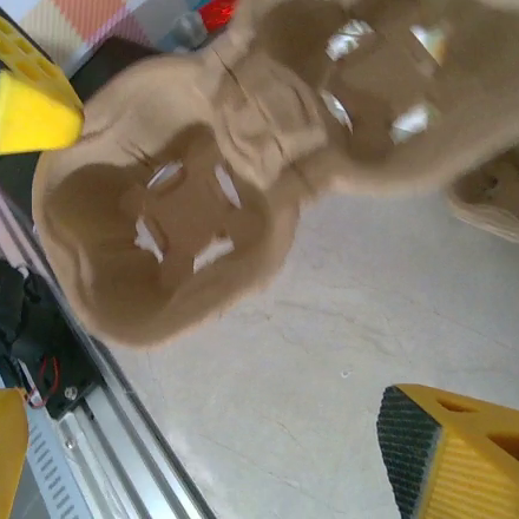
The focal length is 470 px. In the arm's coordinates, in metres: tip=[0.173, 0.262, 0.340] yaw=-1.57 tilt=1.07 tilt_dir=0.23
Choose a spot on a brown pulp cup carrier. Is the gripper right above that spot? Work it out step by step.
Brown pulp cup carrier: pixel (205, 146)
Where the gripper would land: (370, 495)
Gap right in the picture ≈ -0.020 m
Gap up in the picture ≈ 0.129 m
Picture right, in the arm's axes = (cos(yaw), sin(yaw)) = (cos(-1.57), sin(-1.57)) = (0.001, -1.000)
Picture up, in the arm's axes = (-sin(yaw), cos(yaw)) = (1.000, 0.001)
Move = gap right * picture right + gap up * picture up = -0.020 * (0.001, -1.000) + 0.129 * (1.000, 0.001) = (0.129, 0.020) m
New position = tip + move = (0.173, 0.262) + (0.129, 0.020) = (0.302, 0.282) m
Length of the move = sqrt(0.129^2 + 0.020^2) = 0.131 m
Lined up (within 0.02 m)? 0.131 >= 0.02, so no
